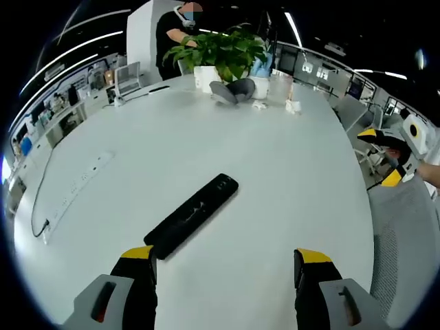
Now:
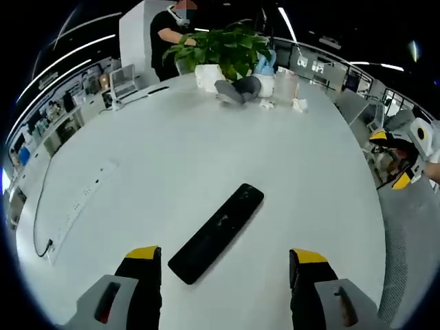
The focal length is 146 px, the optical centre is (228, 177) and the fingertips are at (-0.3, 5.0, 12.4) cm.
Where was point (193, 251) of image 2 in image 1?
[166, 230]
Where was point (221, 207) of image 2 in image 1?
[197, 193]
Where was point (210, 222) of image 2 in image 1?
[184, 206]
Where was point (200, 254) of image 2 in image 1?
[172, 233]
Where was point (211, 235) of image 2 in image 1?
[184, 217]
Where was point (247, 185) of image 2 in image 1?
[224, 175]
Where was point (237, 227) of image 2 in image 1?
[209, 212]
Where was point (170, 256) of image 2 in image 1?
[147, 233]
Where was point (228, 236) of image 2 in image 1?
[200, 220]
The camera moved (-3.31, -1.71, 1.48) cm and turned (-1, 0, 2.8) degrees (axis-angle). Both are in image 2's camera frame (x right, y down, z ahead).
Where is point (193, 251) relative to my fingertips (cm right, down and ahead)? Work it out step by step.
Same point in image 1: (166, 230)
Lens distortion: too large to triangulate
Depth by eye ≈ 14.4 cm
Right of the camera ≈ -3.9 cm
Down from the camera ≈ 8.3 cm
From the fingertips = (right, down, depth) - fingertips = (-3.9, 8.3, 14.4) - (-0.3, 5.0, 12.4) = (-3.6, 3.3, 2.0) cm
Would closing now pinch that exact spot? no
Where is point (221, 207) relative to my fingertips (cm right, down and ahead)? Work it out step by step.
Same point in image 1: (197, 193)
Lens distortion: small
Corrected for the turn = (197, 193) rotated by (1, 0, -2.8) degrees = (198, 192)
Shift in x = 198 - 221 = -23 px
Pixels from centre = 198 - 228 = -30 px
Depth = (focal length · move right - pixels from centre · move ahead) / shift = (146 · (-3.31) - (-30) · 1.48) / (-23) = (-483.26 - (-44.4)) / (-23) = -438.86 / (-23) = 19.1 cm
Right of the camera = (x - centre x) · depth / focal length = (221 - 228) · 19.1 / 146 = -0.9 cm
Down from the camera = (y - centre y) · depth / focal length = (207 - 177) · 19.1 / 146 = 3.9 cm
From the fingertips = (right, down, depth) - fingertips = (-0.9, 3.9, 19.1) - (-0.3, 5.0, 12.4) = (-0.6, -1.1, 6.7) cm
Would closing now pinch that exact spot? no
